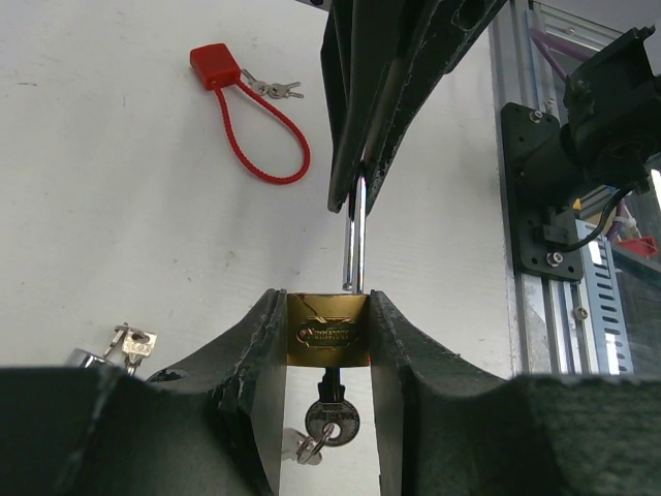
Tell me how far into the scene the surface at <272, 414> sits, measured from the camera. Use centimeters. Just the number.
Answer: 10.7
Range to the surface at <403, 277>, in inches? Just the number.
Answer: 13.0
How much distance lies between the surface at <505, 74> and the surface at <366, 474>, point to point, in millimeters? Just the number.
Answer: 443
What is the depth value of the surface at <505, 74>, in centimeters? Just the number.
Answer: 46.6
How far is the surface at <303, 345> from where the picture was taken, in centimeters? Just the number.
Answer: 14.2
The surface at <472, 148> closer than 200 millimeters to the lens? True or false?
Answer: false
